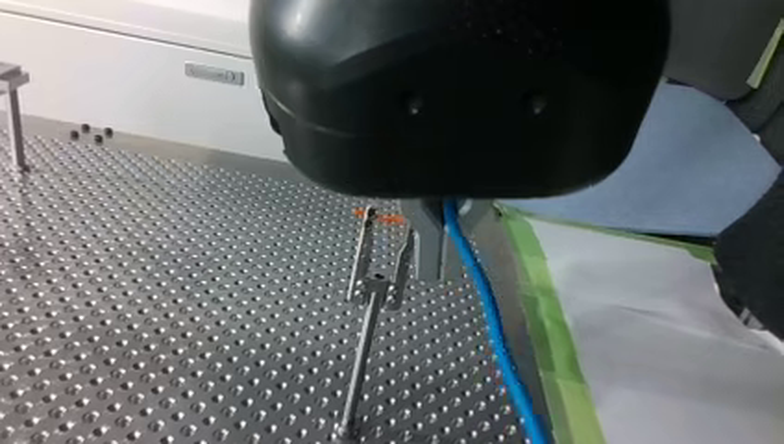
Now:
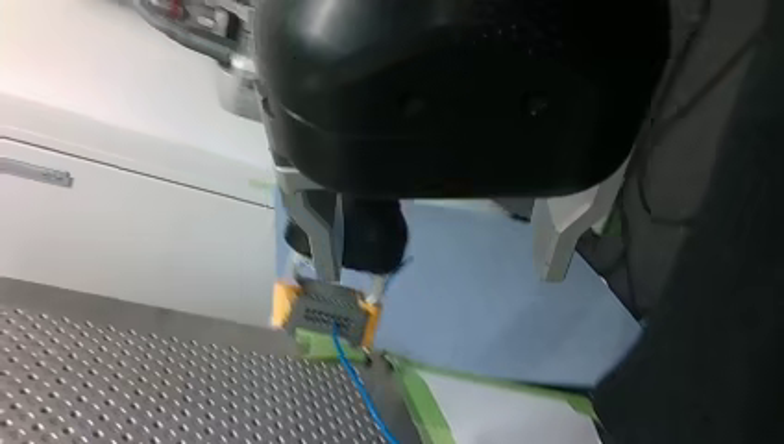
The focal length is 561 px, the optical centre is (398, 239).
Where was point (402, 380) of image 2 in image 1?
[507, 222]
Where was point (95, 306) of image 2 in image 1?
[257, 164]
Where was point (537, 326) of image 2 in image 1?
[665, 182]
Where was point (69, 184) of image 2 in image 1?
[242, 82]
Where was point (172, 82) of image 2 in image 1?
out of view
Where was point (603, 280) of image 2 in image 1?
[755, 136]
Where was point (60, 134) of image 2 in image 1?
[229, 39]
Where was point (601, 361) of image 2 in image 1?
[735, 214]
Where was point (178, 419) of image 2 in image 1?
[314, 236]
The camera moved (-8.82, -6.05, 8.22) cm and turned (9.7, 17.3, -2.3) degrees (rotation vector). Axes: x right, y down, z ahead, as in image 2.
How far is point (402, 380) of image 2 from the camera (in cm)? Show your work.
Match in image 1: (507, 222)
Lens distortion: small
Without the rotation = (507, 222) rotated by (-9.7, -17.3, 2.3) degrees = (335, 319)
Shift in x = 335 - 402 = -67 px
Pixels from centre = 335 - 398 = -63 px
Depth = (focal length × move right - pixels from centre × move ahead) / shift = (561 × (-8.82) - (-63) × 8.22) / (-67) = (-4948.02 - (-517.86)) / (-67) = -4430.16 / (-67) = 66.1 cm
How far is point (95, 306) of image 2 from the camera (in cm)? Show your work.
Match in image 1: (257, 164)
Lens distortion: small
Without the rotation = (257, 164) rotated by (-9.7, -17.3, 2.3) degrees = (59, 247)
Shift in y = 247 - 306 = -59 px
Pixels from centre = 247 - 239 = 8 px
Depth = (focal length × move down - pixels from centre × move ahead) / shift = (561 × (-6.05) - 8 × 8.22) / (-59) = (-3394.05 - 65.76) / (-59) = -3459.81 / (-59) = 58.6 cm
